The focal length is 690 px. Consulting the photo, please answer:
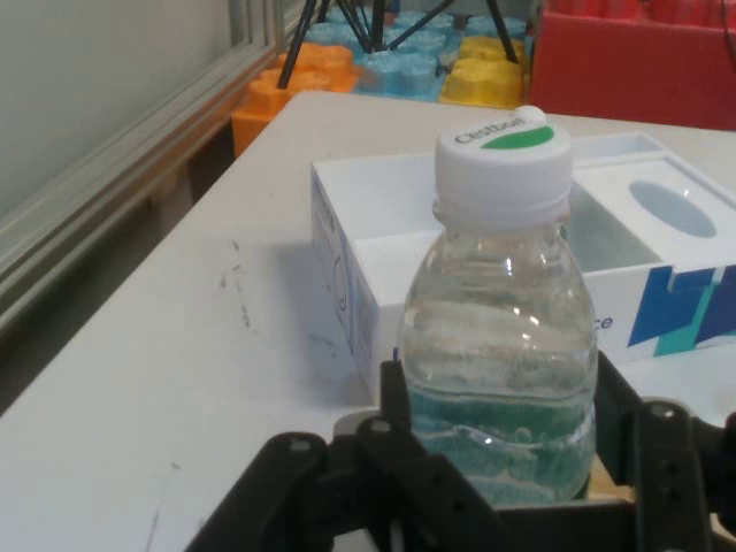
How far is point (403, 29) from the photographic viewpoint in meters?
1.35

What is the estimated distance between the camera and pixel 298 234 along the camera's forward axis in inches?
23.85

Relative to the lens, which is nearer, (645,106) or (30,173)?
(30,173)

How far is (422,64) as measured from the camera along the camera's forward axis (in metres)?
1.18

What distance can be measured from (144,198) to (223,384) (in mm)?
457

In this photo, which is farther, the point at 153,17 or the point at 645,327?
the point at 153,17

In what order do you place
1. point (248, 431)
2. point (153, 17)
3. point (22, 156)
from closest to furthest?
point (248, 431), point (22, 156), point (153, 17)

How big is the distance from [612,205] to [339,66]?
0.76 m

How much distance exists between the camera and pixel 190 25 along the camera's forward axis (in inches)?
41.56

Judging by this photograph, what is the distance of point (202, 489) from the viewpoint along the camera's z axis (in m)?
0.38

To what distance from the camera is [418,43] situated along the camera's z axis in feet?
4.18

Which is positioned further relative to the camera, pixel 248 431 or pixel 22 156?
pixel 22 156

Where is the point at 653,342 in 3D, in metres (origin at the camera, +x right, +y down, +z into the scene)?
(0.195, 0.046, 0.480)

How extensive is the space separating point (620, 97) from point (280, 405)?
0.86m

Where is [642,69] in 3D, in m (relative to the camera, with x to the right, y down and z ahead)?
(0.408, -0.307, 1.049)

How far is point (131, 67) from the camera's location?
90.7 centimetres

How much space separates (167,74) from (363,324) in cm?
71.0

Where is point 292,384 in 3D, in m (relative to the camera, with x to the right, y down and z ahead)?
(-0.050, 0.072, 0.450)

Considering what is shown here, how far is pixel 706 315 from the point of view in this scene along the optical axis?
478 millimetres

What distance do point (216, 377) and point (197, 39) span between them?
2.563ft

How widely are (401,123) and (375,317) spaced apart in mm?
466

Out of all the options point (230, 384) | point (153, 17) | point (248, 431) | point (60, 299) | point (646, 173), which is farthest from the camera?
point (153, 17)

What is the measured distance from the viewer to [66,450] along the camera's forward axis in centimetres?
39.9
